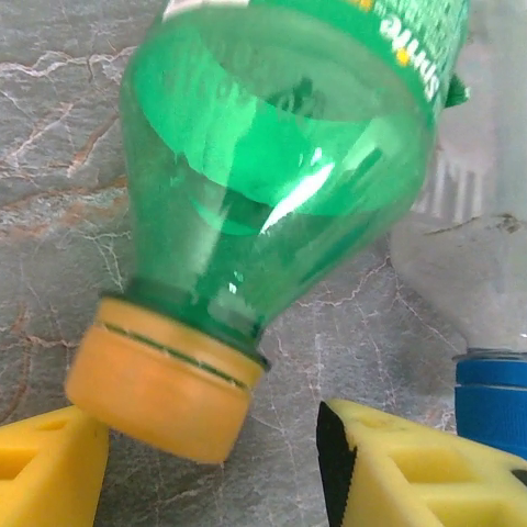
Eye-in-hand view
Sideways direction for the blue cap seen at (506, 395) to reach alignment with the gripper, in image terms: left.
The position of the green bottle seen at (279, 118), relative to the blue cap seen at (506, 395) in the camera's left/right, up/down and forward/back directions, is 56 mm to the left, 51 mm up and 32 mm back.
The vertical direction in the picture that takes the green bottle to the orange cap seen at (153, 378) is down.
The orange cap seen at (153, 378), when compared with the green bottle in the photo, sits on the left.
